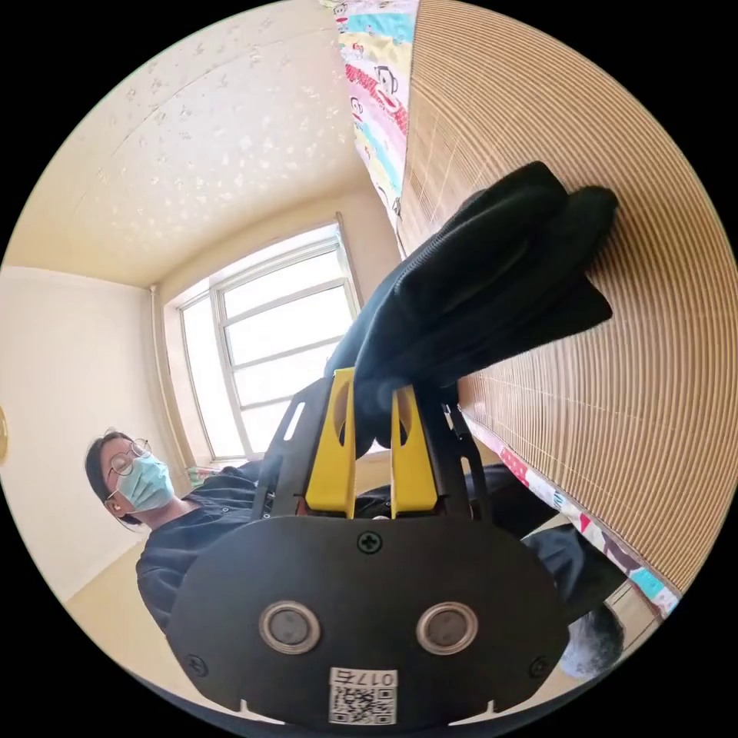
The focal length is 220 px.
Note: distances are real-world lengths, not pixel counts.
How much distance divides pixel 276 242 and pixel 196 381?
180.4 centimetres

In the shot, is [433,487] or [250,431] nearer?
[433,487]

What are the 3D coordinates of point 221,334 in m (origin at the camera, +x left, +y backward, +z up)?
(1.547, -1.939, 0.437)

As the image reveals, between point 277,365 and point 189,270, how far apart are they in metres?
1.516

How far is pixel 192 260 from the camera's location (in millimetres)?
1670

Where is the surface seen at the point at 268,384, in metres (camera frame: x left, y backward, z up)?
(0.977, -1.967, -0.086)

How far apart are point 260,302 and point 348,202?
123.7 cm

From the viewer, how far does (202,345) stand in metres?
2.033

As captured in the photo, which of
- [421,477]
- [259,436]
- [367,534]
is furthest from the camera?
[259,436]

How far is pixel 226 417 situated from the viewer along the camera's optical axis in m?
2.074

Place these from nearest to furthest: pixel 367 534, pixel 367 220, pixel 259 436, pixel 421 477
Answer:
pixel 367 534
pixel 421 477
pixel 367 220
pixel 259 436

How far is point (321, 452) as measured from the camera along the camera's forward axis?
0.074 metres

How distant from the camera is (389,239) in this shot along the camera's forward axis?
1.484 meters

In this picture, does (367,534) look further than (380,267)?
No

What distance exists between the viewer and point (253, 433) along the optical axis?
2038 millimetres

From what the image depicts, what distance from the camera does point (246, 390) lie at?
2.004 m

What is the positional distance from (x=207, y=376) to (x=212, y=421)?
528 mm

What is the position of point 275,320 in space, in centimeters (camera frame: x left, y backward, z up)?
(89.0, -190.4, 52.6)

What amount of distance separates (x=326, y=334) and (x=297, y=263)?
77.8 centimetres

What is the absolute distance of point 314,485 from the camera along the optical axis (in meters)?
0.064

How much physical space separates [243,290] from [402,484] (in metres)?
2.455

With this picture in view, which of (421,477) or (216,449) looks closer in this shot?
(421,477)

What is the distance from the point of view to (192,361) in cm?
206.3
